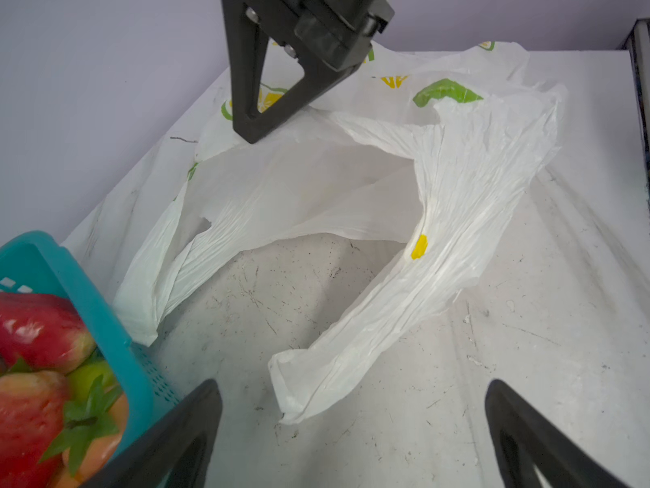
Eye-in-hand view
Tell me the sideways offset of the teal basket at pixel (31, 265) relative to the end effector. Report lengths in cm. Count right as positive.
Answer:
-31.4
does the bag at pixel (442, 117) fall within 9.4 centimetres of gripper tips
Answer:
No.
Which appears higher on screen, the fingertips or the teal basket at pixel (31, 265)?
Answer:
The teal basket at pixel (31, 265).
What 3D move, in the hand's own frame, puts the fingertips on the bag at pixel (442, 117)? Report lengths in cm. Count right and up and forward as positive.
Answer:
(5.4, 7.6, 11.6)
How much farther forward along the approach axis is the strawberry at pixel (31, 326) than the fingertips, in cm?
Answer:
8.8
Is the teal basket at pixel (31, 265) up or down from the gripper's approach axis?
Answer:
down
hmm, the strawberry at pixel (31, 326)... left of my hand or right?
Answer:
left
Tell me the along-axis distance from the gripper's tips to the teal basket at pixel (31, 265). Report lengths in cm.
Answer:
17.1
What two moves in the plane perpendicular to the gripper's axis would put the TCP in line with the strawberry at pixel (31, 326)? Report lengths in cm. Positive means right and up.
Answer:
(-22.6, -4.9)
